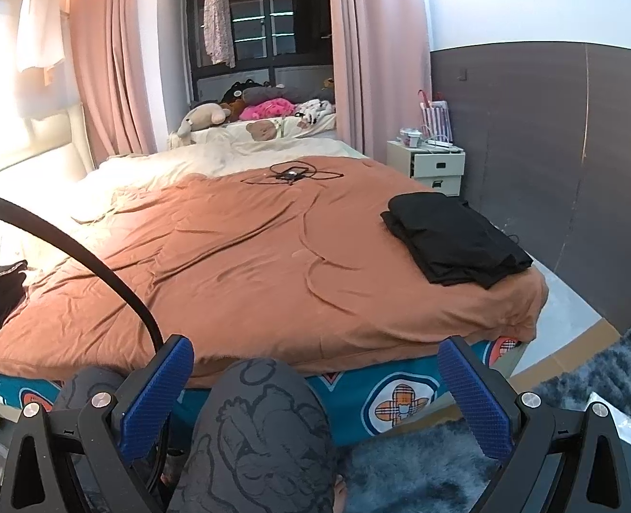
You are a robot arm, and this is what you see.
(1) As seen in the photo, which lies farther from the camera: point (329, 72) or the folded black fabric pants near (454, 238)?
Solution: point (329, 72)
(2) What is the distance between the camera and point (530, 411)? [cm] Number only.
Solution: 6.1
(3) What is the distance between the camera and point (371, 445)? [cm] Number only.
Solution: 55.2
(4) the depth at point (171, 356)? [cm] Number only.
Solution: 9.7
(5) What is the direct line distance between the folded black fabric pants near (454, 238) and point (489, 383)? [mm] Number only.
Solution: 464
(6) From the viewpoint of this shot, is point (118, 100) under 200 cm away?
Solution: yes
